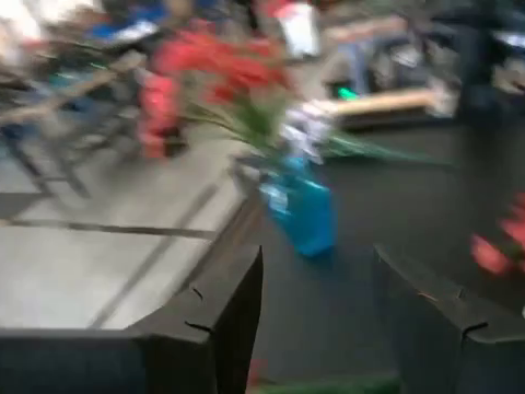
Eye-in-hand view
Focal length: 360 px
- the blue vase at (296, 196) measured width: 8cm
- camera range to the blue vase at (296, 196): 44cm
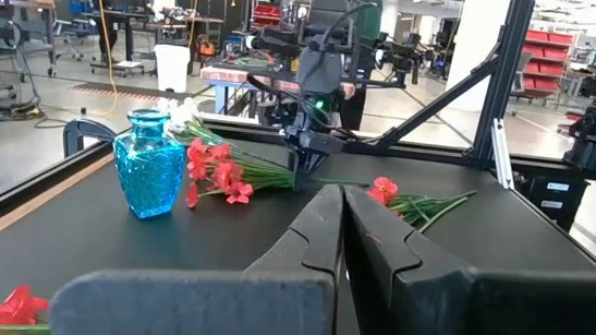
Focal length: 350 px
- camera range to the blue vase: 42cm
